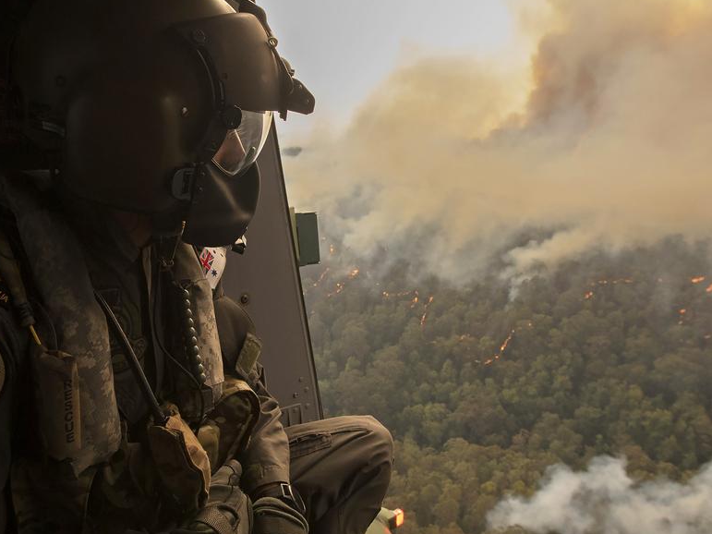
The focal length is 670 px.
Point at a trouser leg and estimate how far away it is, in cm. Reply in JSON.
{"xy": [336, 501], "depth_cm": 87.9}
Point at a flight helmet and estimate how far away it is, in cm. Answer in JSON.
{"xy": [153, 93], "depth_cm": 64.8}
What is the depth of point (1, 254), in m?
0.610
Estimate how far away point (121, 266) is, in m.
0.743
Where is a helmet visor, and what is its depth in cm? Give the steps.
Position in the image: (243, 142)
Edges: (223, 171), (267, 110)
Apparent span = √((267 − 223)² + (171 − 110)²) = 75 px
Actual span ≈ 8.5 cm
Depth = focal length × actual span / apparent span = 670 × 8.5 / 75 = 75.9 cm
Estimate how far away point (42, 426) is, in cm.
59.9
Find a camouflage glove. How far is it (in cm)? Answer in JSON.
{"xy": [227, 515], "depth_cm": 69.4}
